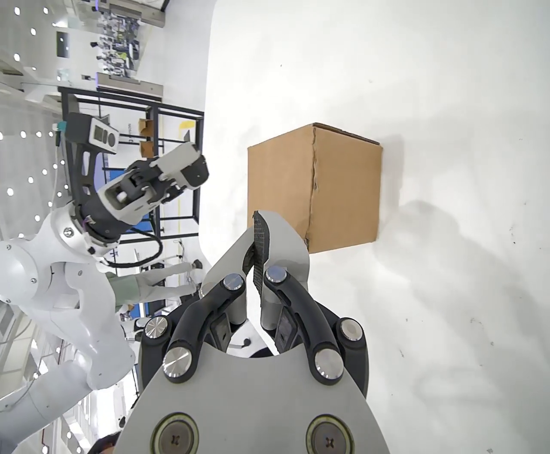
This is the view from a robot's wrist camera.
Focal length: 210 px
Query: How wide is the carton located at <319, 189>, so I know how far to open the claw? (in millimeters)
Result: About 114 mm
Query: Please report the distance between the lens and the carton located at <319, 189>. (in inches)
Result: About 5.3 in
